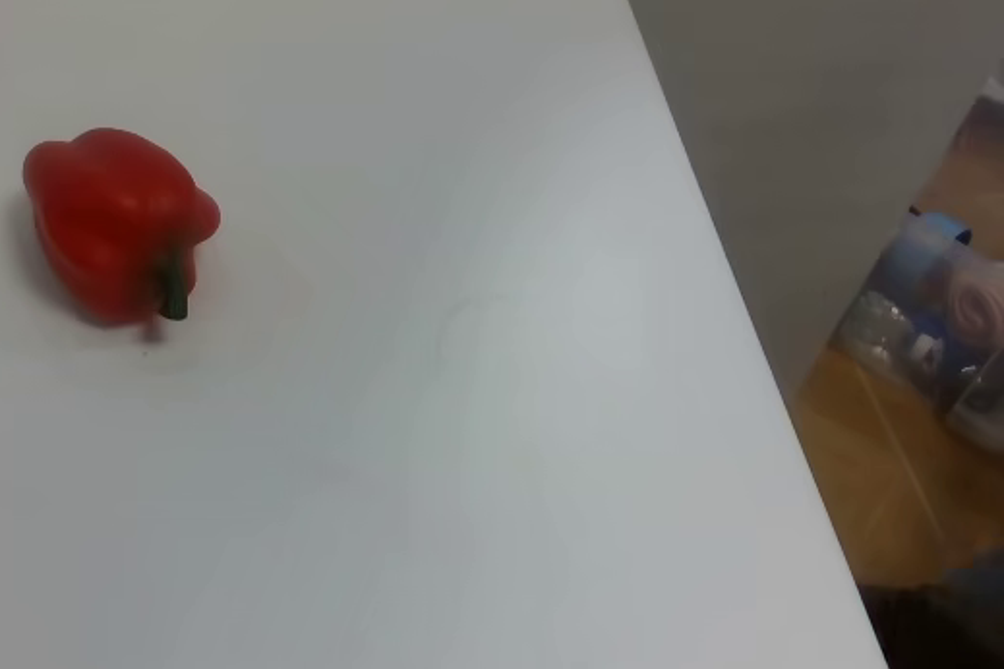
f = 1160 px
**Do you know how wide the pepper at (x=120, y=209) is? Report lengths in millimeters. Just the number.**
62

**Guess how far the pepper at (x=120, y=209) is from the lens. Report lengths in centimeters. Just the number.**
39.8

